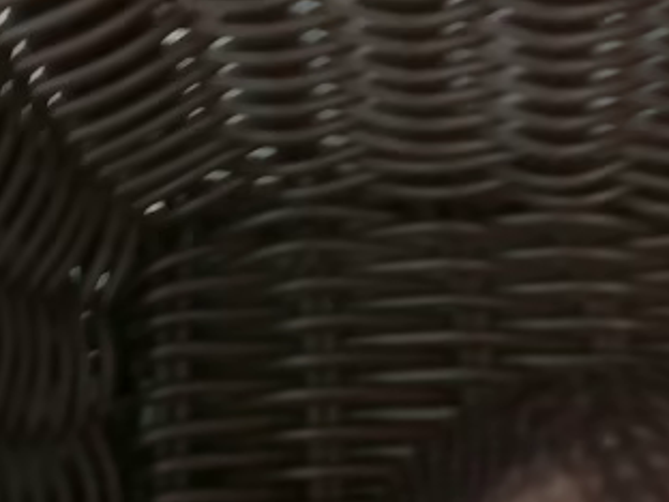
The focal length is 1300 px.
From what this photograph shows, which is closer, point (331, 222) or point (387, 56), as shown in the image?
point (387, 56)

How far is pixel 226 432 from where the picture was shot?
0.203 metres

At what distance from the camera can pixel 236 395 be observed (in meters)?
0.204

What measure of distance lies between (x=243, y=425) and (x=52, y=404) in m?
0.032

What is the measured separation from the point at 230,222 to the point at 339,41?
0.041 meters

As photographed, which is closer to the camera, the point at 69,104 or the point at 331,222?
the point at 69,104

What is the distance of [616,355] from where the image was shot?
0.668 ft

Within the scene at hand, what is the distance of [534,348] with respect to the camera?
0.204m

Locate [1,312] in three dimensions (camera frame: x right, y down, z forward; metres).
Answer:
(-0.044, 0.008, 0.172)

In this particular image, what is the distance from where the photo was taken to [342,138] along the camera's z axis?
0.653 feet

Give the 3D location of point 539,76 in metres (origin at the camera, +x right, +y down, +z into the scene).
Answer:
(0.029, -0.025, 0.186)

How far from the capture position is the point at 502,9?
0.175 m

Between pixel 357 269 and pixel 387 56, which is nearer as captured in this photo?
pixel 387 56

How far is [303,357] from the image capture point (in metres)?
0.205

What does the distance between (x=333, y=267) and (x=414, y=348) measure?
0.019m

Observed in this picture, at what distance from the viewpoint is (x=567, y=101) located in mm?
190

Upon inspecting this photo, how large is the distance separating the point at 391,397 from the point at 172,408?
34mm

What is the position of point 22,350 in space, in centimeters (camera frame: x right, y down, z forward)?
(-4.2, 1.4, 17.7)

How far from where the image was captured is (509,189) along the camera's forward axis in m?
0.207
